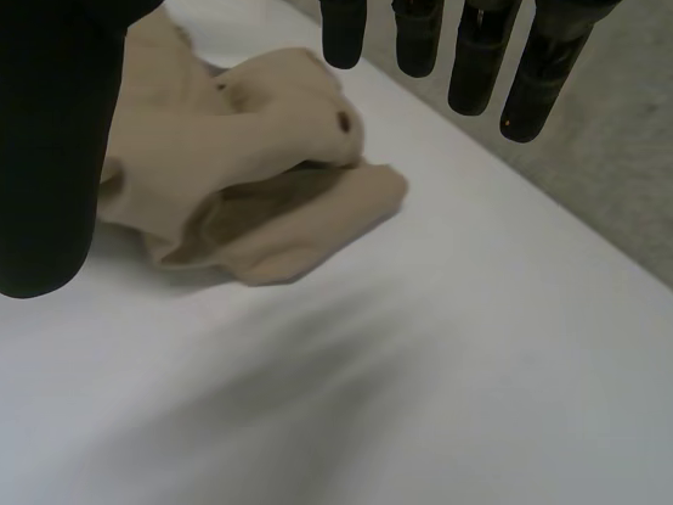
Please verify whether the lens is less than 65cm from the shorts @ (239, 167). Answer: yes
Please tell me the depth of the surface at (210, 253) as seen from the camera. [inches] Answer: 11.4in
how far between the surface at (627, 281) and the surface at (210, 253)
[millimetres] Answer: 483mm
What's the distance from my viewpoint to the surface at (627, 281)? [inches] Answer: 21.6in
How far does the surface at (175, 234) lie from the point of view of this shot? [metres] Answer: 0.259m
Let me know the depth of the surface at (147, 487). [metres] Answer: 0.195m
